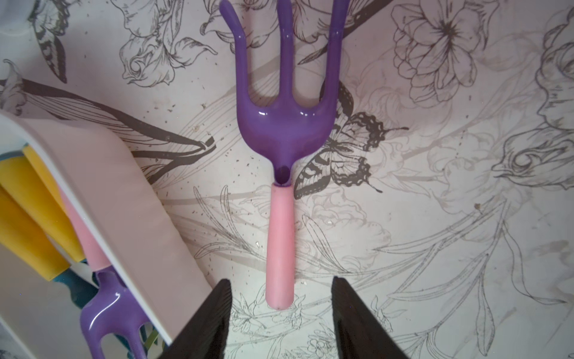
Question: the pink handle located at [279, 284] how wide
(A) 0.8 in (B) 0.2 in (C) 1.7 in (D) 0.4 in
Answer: A

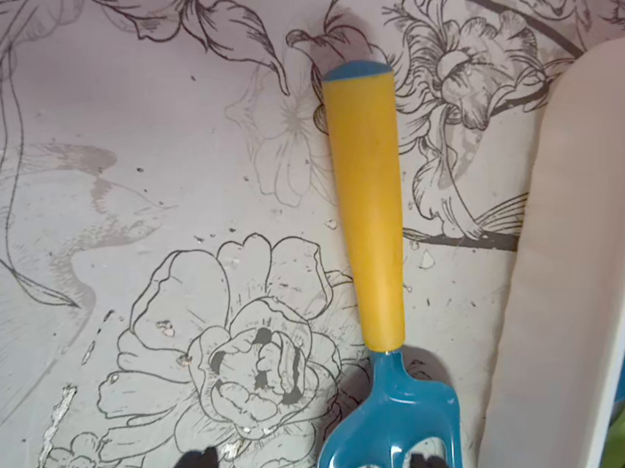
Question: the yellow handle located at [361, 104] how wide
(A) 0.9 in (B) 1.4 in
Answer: A

